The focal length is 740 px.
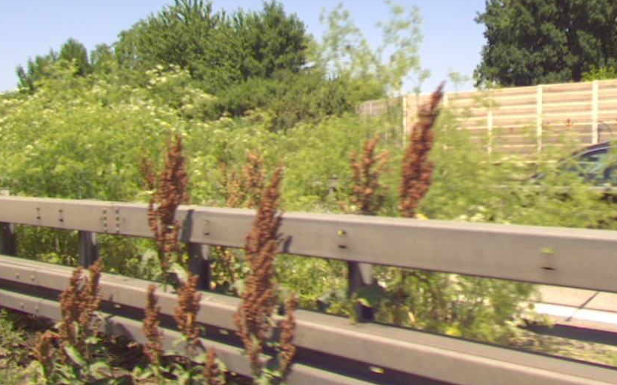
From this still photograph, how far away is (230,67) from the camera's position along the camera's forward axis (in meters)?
50.9

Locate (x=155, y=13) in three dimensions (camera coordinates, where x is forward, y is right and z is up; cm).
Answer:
(5491, -1104, 1273)

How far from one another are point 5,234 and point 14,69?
71227 mm

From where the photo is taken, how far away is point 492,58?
46804 mm

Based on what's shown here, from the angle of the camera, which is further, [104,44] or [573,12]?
[104,44]

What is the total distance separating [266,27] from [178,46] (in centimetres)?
730

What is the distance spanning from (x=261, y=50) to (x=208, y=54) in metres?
4.37

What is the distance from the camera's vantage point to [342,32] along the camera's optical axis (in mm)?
4397

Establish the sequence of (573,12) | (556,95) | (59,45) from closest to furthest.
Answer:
1. (556,95)
2. (573,12)
3. (59,45)

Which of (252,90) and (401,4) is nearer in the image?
(401,4)

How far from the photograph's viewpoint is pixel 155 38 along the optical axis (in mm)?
54803

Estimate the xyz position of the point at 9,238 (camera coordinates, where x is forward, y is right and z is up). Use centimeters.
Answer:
(841, -321, -48)

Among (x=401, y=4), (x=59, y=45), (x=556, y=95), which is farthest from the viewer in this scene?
(x=59, y=45)

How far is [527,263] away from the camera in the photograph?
8.29 ft

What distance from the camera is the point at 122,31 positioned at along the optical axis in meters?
79.1

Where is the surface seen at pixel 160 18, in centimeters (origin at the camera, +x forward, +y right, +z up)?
(5515, -1075, 1248)

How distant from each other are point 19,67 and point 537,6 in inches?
2151

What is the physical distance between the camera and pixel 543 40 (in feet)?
128

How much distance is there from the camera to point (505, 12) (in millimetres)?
39287

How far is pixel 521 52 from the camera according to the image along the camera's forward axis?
37.7 meters

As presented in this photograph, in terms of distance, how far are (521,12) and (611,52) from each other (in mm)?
5065

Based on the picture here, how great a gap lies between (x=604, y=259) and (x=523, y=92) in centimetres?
2356

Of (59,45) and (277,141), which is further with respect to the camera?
(59,45)
